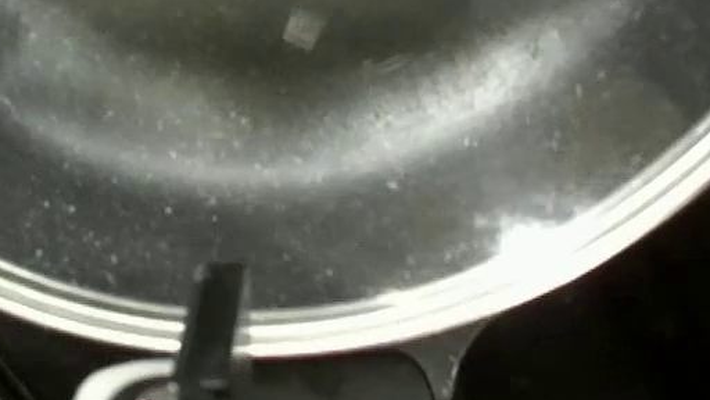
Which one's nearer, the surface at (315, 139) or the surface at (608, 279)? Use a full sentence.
Comparing the surface at (315, 139) with the surface at (608, 279), the nearer to the camera is the surface at (315, 139).
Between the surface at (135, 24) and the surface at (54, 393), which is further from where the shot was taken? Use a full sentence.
Given the surface at (54, 393) and the surface at (135, 24), the farther one from the lens is the surface at (54, 393).
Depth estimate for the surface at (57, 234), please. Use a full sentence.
The surface at (57, 234) is at a depth of 222 mm.
